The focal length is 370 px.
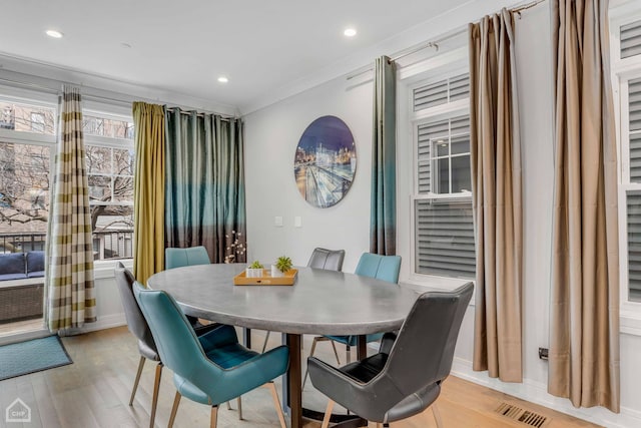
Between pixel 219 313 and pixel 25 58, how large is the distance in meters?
3.55

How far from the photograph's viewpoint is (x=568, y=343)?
2.16 meters

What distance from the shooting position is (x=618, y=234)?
2.04m

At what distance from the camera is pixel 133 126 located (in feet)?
14.3

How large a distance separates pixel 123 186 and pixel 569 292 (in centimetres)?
450

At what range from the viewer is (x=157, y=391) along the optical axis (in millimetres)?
2012

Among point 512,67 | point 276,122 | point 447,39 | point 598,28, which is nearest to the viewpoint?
point 598,28

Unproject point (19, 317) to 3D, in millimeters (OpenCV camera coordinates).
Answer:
(-3091, 1059, 3750)

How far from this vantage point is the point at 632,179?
2.15 m

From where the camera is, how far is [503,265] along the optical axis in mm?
2387

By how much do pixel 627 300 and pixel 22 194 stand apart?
203 inches

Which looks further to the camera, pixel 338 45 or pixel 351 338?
pixel 338 45

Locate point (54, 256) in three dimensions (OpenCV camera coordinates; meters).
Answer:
(-2.64, 0.42, 3.62)

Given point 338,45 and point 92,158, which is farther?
point 92,158

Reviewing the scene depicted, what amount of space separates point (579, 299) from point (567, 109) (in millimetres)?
1090

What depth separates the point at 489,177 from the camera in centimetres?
245

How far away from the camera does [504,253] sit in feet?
7.84

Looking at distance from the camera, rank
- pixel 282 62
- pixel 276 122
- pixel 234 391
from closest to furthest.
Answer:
pixel 234 391
pixel 282 62
pixel 276 122

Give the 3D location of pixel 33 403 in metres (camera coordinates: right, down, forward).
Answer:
(-1.88, 1.24, 2.39)

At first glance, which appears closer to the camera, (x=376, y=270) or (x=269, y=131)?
(x=376, y=270)

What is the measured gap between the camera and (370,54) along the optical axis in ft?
11.0

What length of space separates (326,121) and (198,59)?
137cm

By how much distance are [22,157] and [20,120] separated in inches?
14.7
